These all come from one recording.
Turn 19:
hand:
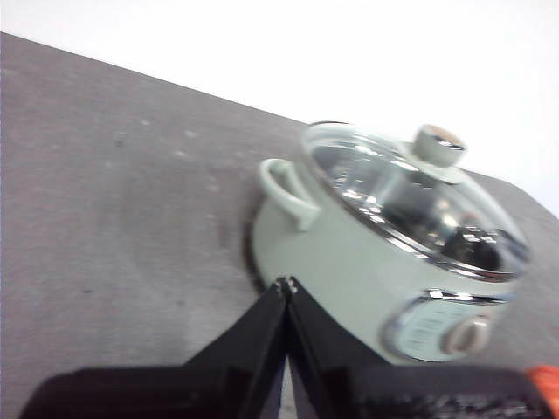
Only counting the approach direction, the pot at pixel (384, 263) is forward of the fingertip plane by 14.2 cm.
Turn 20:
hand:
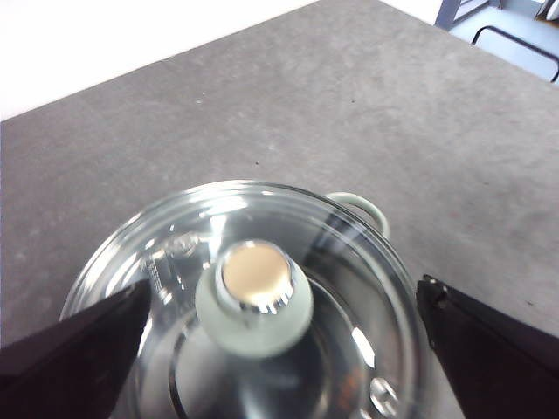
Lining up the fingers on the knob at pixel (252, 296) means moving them 1.8 cm to the left and 5.1 cm down.
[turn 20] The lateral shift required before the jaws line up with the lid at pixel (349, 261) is 5.4 cm to the right.
